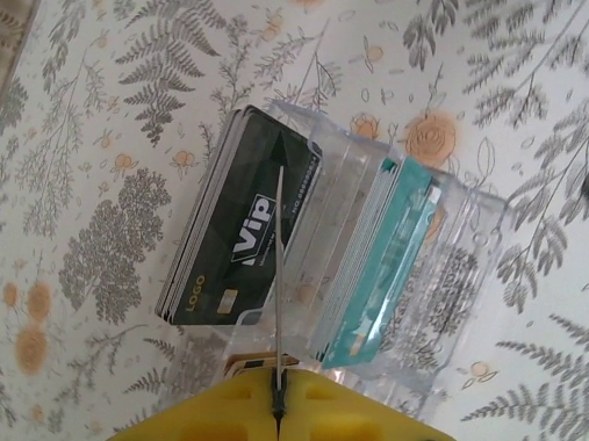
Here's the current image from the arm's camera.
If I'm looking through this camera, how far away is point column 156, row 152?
33.7 centimeters
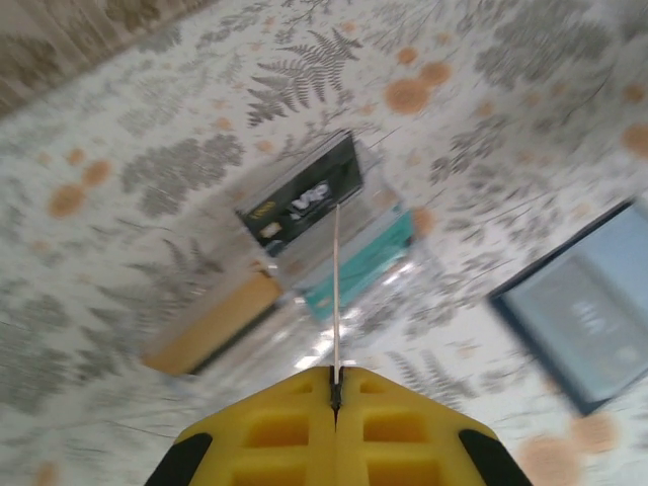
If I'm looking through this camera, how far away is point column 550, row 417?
28.0 centimeters
